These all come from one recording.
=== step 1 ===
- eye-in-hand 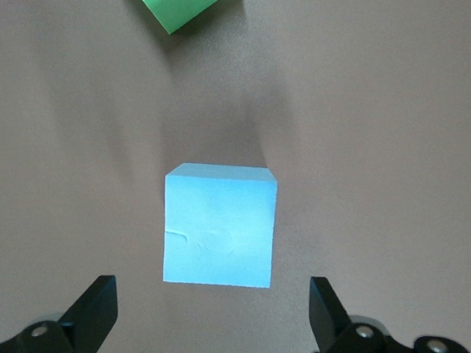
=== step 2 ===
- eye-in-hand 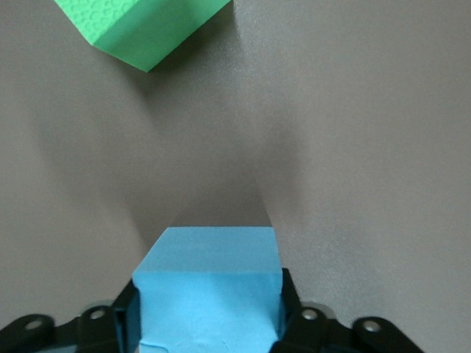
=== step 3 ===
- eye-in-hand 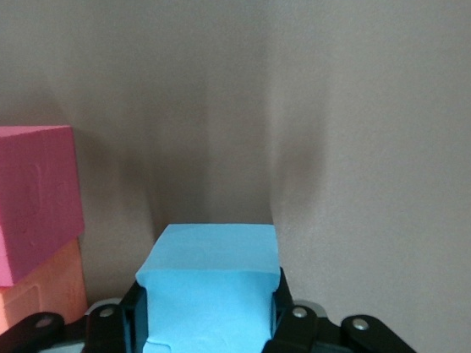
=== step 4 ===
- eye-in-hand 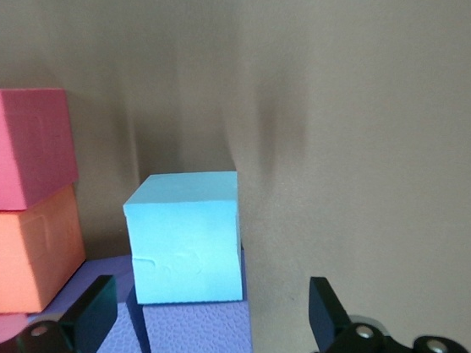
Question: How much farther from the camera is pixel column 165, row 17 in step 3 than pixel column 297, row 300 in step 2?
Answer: 31mm

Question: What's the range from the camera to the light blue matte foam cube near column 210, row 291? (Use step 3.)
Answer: 133mm

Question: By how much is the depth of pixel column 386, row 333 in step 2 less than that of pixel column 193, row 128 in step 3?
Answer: 68mm

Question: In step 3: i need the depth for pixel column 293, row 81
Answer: 162mm

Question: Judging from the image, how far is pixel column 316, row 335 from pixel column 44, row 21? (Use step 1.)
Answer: 251mm

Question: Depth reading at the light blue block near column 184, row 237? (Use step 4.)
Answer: 167mm

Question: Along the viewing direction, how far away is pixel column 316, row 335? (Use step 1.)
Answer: 139mm

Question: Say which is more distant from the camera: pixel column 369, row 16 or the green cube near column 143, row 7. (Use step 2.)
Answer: pixel column 369, row 16

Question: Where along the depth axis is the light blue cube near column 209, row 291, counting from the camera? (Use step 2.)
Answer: 131mm

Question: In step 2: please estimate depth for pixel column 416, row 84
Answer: 168mm

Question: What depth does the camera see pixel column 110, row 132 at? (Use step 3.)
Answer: 174mm

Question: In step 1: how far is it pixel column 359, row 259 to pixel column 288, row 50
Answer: 158mm

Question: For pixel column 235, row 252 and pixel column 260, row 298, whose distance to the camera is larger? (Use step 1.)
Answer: pixel column 260, row 298

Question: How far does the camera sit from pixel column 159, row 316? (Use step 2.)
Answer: 132mm

